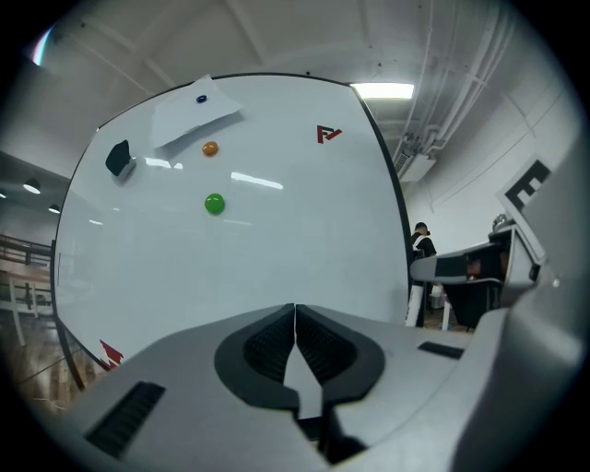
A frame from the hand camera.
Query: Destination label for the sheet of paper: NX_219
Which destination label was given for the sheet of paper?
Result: The sheet of paper should go to NX_219.
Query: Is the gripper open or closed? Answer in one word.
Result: Closed
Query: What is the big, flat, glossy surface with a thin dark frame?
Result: It is a whiteboard.
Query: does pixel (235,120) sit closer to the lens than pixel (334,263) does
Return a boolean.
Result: false
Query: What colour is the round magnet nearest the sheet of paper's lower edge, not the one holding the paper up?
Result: Orange
